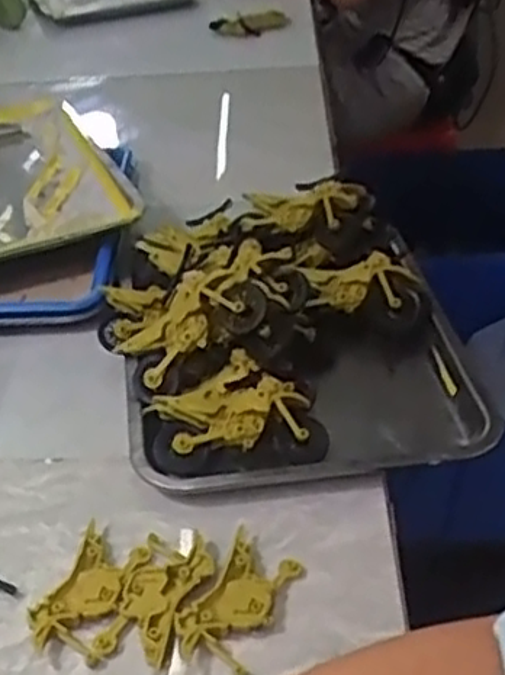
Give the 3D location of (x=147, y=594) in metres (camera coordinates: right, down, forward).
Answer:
(-0.064, 0.157, 0.518)

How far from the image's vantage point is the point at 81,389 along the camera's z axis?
70.5 centimetres

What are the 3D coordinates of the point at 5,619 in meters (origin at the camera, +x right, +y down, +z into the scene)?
(-0.153, 0.174, 0.517)

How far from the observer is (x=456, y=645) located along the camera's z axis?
0.355m

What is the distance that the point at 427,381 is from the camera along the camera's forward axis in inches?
28.47

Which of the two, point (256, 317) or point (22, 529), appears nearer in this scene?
point (22, 529)

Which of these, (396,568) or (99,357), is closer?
(396,568)

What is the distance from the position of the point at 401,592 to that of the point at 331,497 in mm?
87

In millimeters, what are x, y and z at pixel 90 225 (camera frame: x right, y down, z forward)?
(-156, -105, 851)

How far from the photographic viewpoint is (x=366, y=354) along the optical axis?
0.743 metres

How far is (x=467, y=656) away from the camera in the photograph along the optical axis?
0.349 m

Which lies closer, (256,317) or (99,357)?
(256,317)

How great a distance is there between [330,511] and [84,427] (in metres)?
0.204

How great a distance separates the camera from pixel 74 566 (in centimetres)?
54.5

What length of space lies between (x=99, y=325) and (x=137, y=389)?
0.321 feet

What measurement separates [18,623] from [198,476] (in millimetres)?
157

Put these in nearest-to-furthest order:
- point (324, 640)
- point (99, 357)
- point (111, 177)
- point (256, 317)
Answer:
point (324, 640), point (256, 317), point (99, 357), point (111, 177)

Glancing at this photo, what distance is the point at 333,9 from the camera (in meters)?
1.779

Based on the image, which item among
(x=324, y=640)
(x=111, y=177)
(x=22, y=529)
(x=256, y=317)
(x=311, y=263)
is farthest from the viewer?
(x=111, y=177)

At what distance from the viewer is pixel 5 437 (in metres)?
0.670

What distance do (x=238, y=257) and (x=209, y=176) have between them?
0.757 m

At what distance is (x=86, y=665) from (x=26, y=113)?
0.792m

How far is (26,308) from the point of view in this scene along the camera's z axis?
79.2cm
